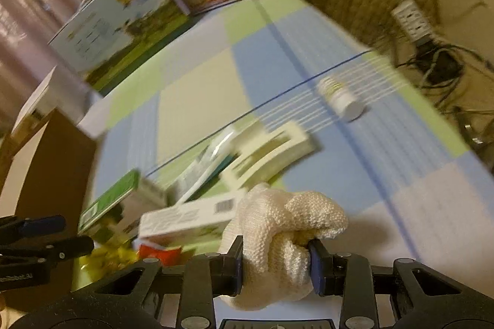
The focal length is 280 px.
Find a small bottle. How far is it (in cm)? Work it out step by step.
Position in the image: (339, 98)
Opposite edges: (320, 79), (358, 117)
Span in the image = sqrt((358 - 320)^2 + (117 - 79)^2) = 54 px
Real span ≈ 5.3 cm
Depth = focal length * real span / span in the image = 280 * 5.3 / 54 = 27.5 cm
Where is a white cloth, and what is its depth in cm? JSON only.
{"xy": [276, 223], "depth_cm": 12.1}
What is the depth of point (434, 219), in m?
0.189
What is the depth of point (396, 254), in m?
0.189
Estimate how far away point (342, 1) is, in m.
0.585
